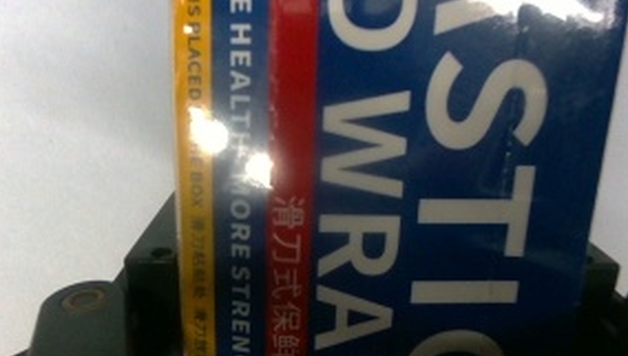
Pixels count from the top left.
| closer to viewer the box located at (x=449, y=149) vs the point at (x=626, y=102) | box located at (x=449, y=149) |
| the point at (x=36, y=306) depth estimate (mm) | 120 |
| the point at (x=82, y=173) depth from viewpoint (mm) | 113 |
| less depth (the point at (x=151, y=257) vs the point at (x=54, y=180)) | point at (x=151, y=257) |
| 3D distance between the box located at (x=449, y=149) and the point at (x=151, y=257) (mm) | 44 |
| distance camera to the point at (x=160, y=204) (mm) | 115 |
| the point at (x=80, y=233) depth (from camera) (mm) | 116 |
